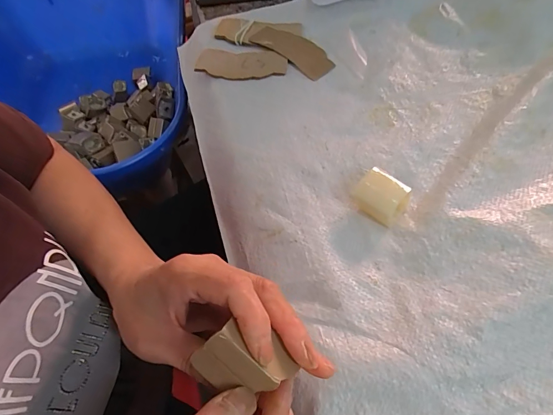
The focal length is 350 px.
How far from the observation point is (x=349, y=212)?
12.84 inches

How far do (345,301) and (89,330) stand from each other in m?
0.190

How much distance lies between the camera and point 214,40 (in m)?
0.464

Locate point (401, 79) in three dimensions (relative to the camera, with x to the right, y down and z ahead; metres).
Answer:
(0.145, -0.148, 0.410)

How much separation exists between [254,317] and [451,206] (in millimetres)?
217

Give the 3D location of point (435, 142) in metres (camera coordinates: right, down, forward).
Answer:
(0.161, -0.066, 0.359)

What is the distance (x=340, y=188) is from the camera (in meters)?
0.337

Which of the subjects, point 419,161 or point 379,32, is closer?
point 419,161

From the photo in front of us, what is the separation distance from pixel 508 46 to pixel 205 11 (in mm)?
401

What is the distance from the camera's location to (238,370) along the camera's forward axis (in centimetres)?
17.8

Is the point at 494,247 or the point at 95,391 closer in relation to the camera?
the point at 95,391

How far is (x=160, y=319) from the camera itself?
209mm

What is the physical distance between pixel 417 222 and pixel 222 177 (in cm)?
20.1

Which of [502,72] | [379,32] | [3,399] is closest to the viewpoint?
[3,399]

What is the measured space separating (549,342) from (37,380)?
341 millimetres

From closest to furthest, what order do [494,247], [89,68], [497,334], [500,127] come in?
1. [497,334]
2. [494,247]
3. [500,127]
4. [89,68]

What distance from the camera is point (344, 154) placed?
1.164 feet

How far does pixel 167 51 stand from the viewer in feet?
2.792

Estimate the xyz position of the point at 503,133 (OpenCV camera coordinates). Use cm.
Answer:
(22.0, -7.1, 34.4)

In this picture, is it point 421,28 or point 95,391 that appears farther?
point 421,28

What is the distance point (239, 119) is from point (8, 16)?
792 millimetres

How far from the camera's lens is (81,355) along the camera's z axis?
25.1 cm

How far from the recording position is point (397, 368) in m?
0.246
